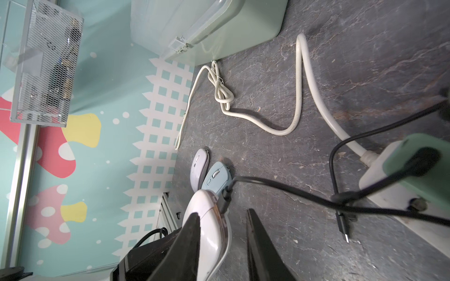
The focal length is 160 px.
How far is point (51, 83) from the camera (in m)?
0.363
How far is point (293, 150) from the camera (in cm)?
21.7
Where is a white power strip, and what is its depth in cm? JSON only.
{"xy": [394, 197], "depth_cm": 11.5}
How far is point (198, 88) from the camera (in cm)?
53.4
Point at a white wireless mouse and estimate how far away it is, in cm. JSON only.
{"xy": [200, 162], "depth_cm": 39.7}
